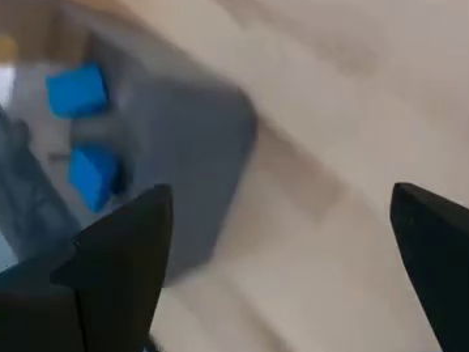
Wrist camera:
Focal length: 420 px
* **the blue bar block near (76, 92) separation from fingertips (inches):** 9
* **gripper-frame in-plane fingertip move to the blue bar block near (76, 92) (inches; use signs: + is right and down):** [-5, 1]
